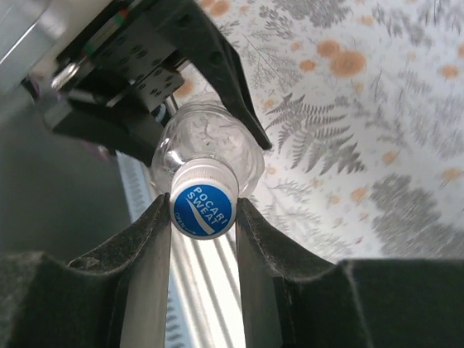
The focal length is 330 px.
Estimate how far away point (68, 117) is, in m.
0.172
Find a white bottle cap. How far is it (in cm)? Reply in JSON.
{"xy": [204, 187], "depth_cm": 13.5}
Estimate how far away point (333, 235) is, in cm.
37.7
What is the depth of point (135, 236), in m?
0.094
